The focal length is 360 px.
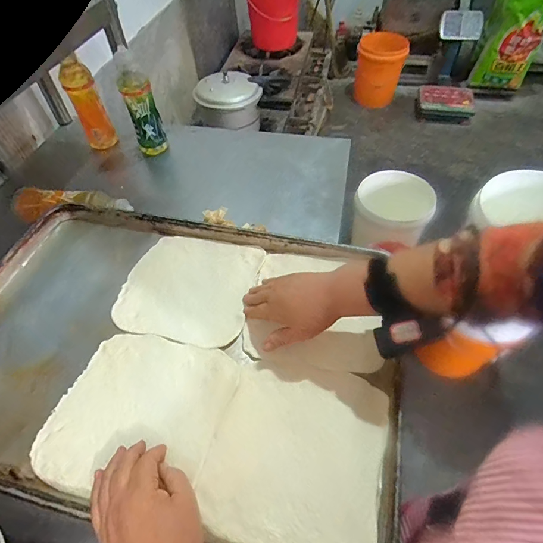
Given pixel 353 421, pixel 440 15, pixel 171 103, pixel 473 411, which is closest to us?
pixel 353 421

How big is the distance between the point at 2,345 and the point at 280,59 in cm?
215.1

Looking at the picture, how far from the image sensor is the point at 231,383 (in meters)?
0.451

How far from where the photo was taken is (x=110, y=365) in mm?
472

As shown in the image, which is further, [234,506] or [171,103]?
[171,103]

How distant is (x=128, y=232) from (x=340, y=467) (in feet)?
1.566

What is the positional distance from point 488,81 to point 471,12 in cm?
46.0

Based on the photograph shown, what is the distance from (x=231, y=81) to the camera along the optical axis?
1470mm

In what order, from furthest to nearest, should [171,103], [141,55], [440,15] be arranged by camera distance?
1. [440,15]
2. [171,103]
3. [141,55]

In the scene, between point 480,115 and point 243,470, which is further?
point 480,115

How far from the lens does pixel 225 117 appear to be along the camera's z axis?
1.517 meters

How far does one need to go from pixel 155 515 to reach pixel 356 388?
249mm

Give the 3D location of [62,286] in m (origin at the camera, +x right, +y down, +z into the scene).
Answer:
(-0.317, 0.023, 0.551)

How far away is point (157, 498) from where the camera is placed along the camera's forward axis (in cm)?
32.9

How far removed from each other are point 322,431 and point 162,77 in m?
1.532

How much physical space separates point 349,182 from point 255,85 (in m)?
1.040

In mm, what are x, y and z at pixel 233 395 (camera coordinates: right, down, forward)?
(-46, 152, 445)

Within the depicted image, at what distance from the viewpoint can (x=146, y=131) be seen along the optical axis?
84.8 cm

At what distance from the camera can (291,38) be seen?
202.3cm

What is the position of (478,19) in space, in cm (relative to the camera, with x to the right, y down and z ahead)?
(114.7, -139.5, 201.3)

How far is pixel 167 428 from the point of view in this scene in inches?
16.64

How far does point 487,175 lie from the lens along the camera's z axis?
2130 millimetres

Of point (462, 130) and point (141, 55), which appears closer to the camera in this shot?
point (141, 55)
